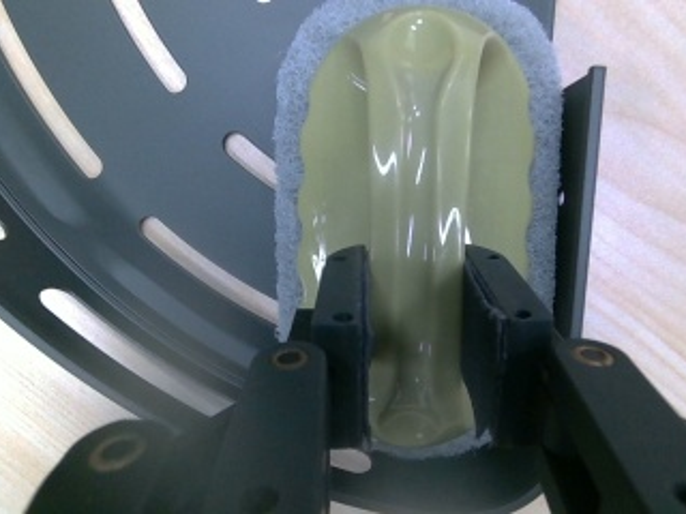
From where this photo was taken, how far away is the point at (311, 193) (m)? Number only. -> 0.112
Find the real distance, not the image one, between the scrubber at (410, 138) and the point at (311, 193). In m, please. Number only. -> 0.030
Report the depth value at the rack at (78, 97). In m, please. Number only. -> 0.158
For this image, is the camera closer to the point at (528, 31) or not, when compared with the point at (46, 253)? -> yep
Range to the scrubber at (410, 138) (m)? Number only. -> 0.092
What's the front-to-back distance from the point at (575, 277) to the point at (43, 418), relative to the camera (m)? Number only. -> 0.060
